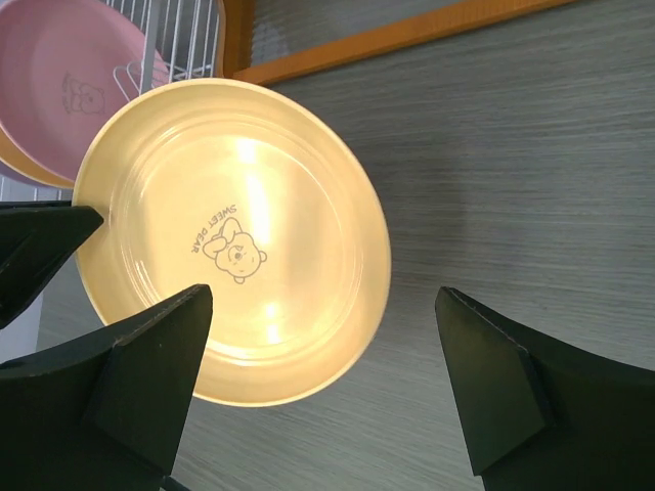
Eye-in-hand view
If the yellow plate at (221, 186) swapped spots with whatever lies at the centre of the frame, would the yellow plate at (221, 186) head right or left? right
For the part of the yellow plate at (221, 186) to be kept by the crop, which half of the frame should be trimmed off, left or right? right
